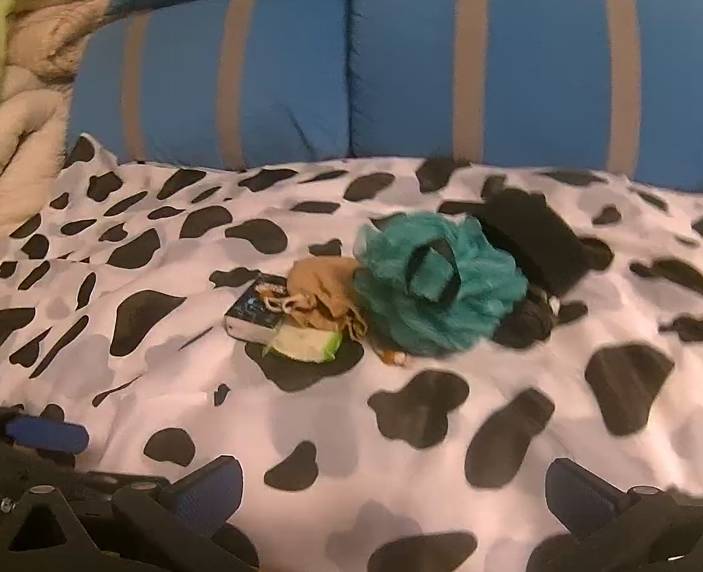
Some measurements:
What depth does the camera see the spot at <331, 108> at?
0.697 meters.
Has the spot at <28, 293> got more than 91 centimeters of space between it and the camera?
Nope.
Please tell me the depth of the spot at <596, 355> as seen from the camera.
0.315 meters.
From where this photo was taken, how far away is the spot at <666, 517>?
0.065 meters.
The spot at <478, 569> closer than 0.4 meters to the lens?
Yep.
